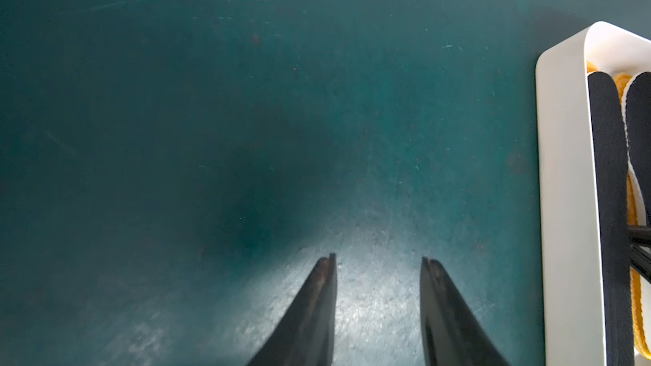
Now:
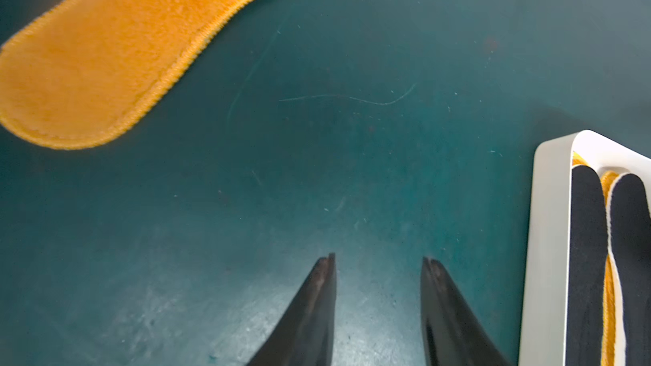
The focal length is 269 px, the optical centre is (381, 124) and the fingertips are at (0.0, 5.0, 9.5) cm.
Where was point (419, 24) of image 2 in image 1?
out of view
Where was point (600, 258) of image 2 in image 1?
[621, 175]
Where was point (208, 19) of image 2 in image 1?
out of view
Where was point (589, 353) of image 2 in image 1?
[618, 274]
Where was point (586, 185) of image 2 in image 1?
[602, 96]
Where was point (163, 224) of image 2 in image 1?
out of view
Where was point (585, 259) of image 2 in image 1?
[606, 178]
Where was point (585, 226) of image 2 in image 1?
[604, 144]
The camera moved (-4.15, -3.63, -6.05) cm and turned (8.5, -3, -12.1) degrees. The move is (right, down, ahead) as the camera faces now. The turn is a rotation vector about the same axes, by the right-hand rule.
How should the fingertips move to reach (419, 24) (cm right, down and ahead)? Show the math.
Same point in image 1: out of view, so can't triangulate
Depth ≈ 22.8 cm
Right of the camera ≈ 3.2 cm
Down from the camera ≈ -8.0 cm
From the fingertips = (right, down, depth) - fingertips = (3.2, -8.0, 22.8) - (0.0, 5.0, 9.5) = (3.2, -13.0, 13.3) cm
Is that point where the fingertips would close? no
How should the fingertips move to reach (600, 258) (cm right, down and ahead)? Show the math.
Same point in image 1: (621, 175)
Lens distortion: small, but non-square pixels can throw off triangulation
Depth ≈ 24.3 cm
Right of the camera ≈ 19.8 cm
Down from the camera ≈ 11.4 cm
From the fingertips = (right, down, depth) - fingertips = (19.8, 11.4, 24.3) - (0.0, 5.0, 9.5) = (19.8, 6.4, 14.8) cm
Is that point where the fingertips would close? no
